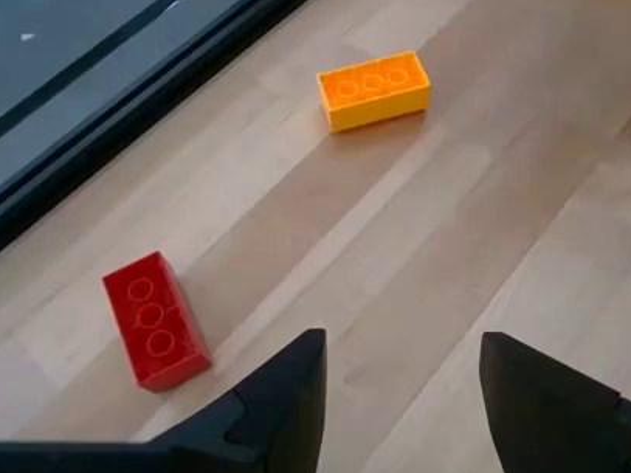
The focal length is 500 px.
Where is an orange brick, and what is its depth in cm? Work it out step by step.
Pixel: (372, 90)
Edges: (321, 105), (429, 78)
Size in pixels = sqrt((429 - 321)^2 + (105 - 78)^2) = 111 px
Physical size: about 6.8 cm
Depth = focal length * physical size / size in pixels = 500 * 6.8 / 111 = 30.6 cm
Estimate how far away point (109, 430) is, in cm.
24.6
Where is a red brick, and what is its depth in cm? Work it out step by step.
Pixel: (157, 317)
Edges: (128, 264), (179, 383)
Size in pixels = sqrt((179 - 128)^2 + (383 - 264)^2) = 129 px
Physical size: about 6.7 cm
Depth = focal length * physical size / size in pixels = 500 * 6.7 / 129 = 26.0 cm
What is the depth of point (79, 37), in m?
1.694
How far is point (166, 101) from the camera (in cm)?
33.4
